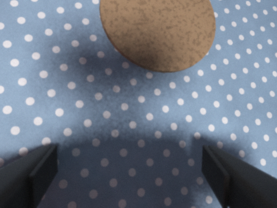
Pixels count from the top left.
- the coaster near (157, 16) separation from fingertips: 0.101 m
